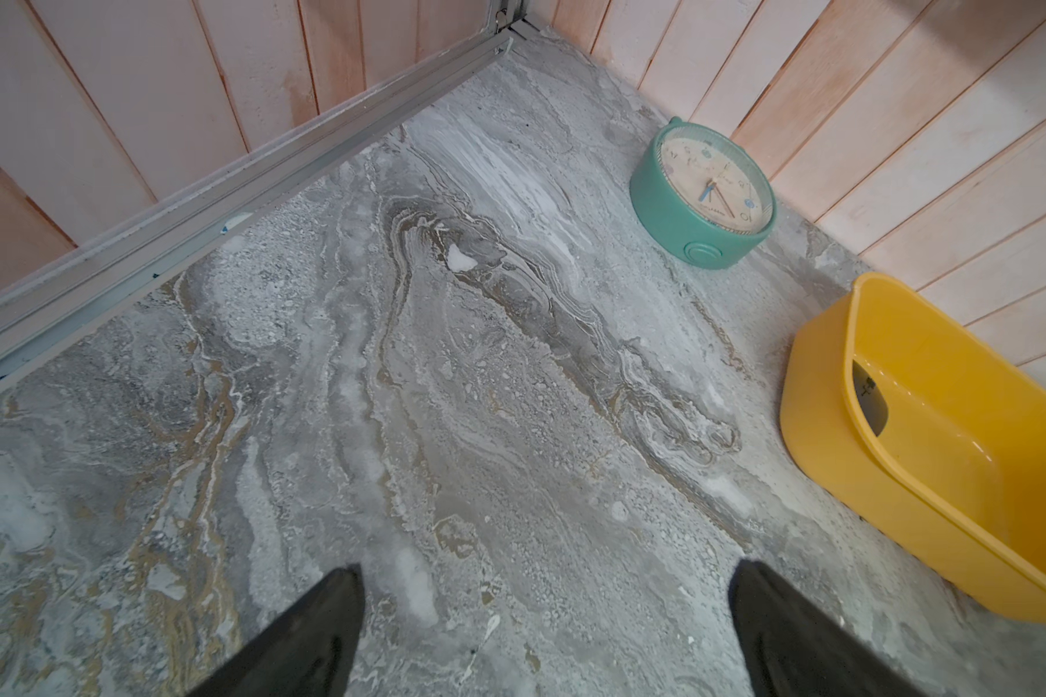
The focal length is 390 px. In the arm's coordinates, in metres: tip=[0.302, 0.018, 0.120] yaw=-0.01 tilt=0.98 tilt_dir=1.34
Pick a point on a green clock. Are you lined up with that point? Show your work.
Green clock: at (702, 197)
Going straight down, the gripper lands at: (476, 576)
Error right in the image: about 0.158 m
Error up in the image: about 0.255 m
Image right, in the arm's axes = (cos(yaw), sin(yaw)) = (cos(-0.01), sin(-0.01)) = (1.000, -0.010)
Image up, in the arm's axes = (-sin(yaw), cos(yaw)) = (0.010, 1.000)
Move = error right * image right + error up * image up = 0.158 * (1.000, -0.010) + 0.255 * (0.010, 1.000) = (0.161, 0.253) m
New position = tip + move = (0.302, 0.018) + (0.161, 0.253) = (0.463, 0.271) m
Distance to move = sqrt(0.161^2 + 0.253^2) = 0.300 m
Lined up (within 0.02 m)? 0.300 >= 0.02, so no
